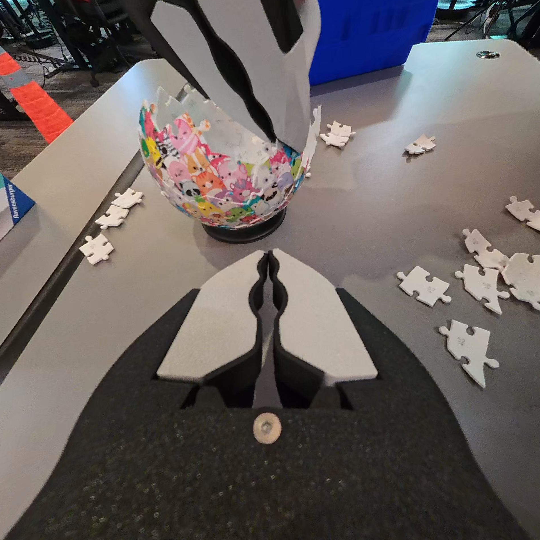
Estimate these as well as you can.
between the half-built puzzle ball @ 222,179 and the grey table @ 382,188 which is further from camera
grey table
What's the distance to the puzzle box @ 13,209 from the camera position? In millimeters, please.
257
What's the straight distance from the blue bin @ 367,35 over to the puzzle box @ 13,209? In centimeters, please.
53.2
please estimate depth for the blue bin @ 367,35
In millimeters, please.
348
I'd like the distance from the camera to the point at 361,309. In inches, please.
3.3
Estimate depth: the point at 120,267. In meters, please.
0.218
